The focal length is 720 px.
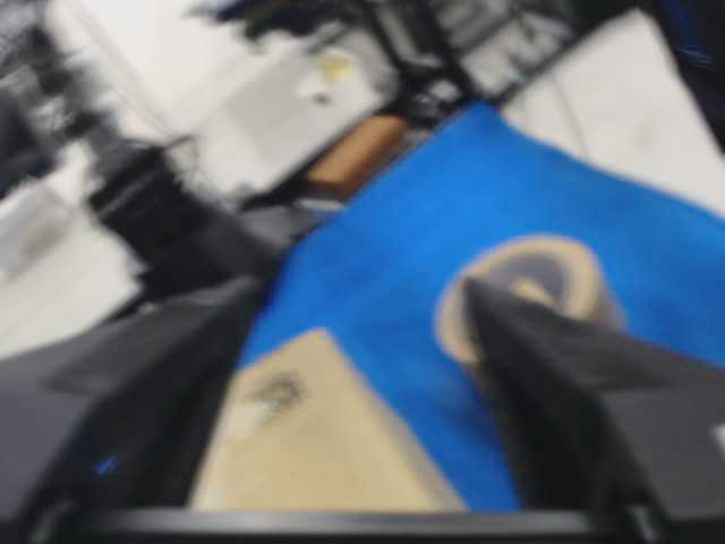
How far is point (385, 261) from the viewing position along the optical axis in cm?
64.6

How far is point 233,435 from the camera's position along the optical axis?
1.269ft

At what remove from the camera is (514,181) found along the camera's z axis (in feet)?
2.02

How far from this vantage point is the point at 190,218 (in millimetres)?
719

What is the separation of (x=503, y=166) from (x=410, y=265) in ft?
0.41

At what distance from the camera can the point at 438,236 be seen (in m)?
0.62

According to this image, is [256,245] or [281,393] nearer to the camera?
[281,393]

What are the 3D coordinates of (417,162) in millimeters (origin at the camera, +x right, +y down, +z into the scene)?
(68, -105, 729)

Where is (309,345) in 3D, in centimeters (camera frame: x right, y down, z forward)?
(-2.3, 4.4, 40.6)

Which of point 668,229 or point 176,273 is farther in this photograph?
point 176,273

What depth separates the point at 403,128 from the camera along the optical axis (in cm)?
80.1

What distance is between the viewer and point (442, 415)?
0.47 metres

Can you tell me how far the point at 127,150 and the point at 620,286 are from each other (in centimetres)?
47.0

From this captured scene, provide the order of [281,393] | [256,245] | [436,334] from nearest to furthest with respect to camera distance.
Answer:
1. [281,393]
2. [436,334]
3. [256,245]

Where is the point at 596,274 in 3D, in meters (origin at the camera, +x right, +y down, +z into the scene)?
(0.142, 0.005, 0.416)

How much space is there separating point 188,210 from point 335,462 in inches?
17.42

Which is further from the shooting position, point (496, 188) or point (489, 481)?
point (496, 188)

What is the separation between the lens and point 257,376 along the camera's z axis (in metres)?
0.41

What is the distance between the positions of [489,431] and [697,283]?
151 mm

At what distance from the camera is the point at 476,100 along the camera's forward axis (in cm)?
77.6

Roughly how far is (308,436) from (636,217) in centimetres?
28.4

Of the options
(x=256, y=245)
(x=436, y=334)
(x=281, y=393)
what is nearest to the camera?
(x=281, y=393)

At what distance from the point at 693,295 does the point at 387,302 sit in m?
0.25
